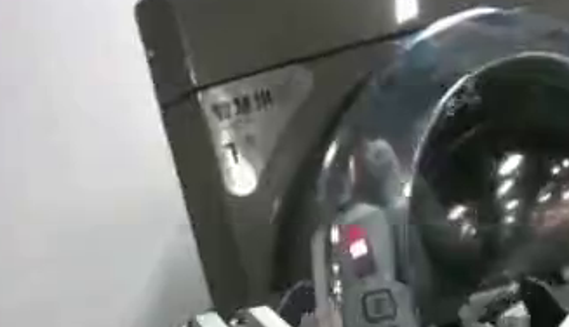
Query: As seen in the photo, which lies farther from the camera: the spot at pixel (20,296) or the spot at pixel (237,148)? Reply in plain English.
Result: the spot at pixel (20,296)
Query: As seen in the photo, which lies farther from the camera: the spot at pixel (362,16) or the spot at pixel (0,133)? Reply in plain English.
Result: the spot at pixel (0,133)
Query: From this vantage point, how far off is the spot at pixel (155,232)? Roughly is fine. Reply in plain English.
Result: Approximately 4 feet.
